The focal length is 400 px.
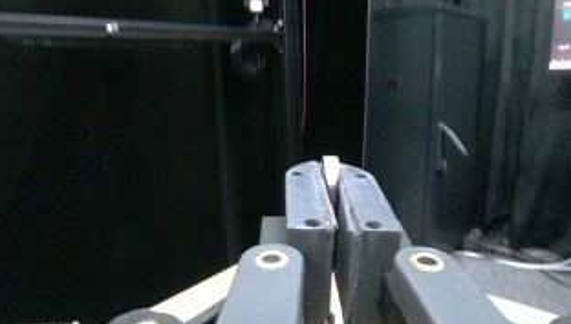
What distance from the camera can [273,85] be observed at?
1.596 metres

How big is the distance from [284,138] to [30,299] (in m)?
0.980

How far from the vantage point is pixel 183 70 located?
1.341 meters

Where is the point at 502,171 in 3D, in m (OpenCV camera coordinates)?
(1.073, 0.046, 1.938)

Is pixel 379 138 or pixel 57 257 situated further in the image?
pixel 379 138

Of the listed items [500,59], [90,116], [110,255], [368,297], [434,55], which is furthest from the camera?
[500,59]

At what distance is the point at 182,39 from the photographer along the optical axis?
127.1cm

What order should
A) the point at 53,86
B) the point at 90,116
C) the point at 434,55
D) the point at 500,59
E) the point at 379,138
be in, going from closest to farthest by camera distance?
the point at 53,86 < the point at 90,116 < the point at 434,55 < the point at 379,138 < the point at 500,59

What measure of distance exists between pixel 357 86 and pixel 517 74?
90.6 cm

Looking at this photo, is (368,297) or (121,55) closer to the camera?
(368,297)

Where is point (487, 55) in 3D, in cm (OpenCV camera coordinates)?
(96.0, -50.3, 186.9)

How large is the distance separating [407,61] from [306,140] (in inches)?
19.37

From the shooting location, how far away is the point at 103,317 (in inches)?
48.48

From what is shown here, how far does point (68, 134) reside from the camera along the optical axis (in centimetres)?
111.1

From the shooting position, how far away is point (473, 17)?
1.674 m

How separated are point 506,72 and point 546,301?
1016 mm

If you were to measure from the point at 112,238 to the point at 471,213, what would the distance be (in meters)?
1.672

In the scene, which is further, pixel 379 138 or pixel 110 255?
pixel 379 138

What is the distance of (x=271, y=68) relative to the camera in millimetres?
1575

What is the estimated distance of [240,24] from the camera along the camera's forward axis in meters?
1.486

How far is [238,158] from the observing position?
1541 millimetres

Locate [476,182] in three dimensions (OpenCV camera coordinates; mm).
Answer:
(970, 102, 1989)

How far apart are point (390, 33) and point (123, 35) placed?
96.4 cm
